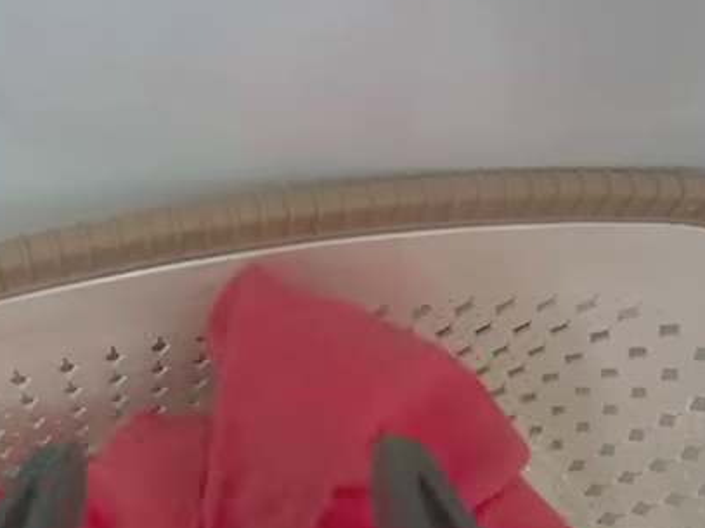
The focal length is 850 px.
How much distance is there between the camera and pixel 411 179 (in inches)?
8.68

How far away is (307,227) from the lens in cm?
21.6

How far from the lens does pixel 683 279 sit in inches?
9.17

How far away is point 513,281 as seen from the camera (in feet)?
0.806

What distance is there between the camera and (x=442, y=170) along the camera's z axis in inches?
8.71

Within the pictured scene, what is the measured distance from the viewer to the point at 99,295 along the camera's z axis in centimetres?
20.2

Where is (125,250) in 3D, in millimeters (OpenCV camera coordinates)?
(-56, -3, 202)

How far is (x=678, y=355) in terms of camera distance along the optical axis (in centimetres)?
24.4

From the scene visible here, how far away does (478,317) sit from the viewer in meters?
0.261

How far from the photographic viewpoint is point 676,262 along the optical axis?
0.230m
